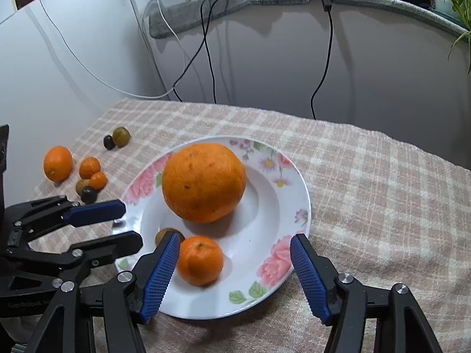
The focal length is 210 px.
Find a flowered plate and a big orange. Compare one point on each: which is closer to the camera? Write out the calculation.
Flowered plate: at (253, 237), depth: about 17.5 cm
Big orange: at (204, 179), depth: about 15.3 cm
Compare the depths: 15.3 < 17.5
Answer: big orange
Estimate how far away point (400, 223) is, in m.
0.15
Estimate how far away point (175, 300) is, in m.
0.13
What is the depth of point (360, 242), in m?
0.15
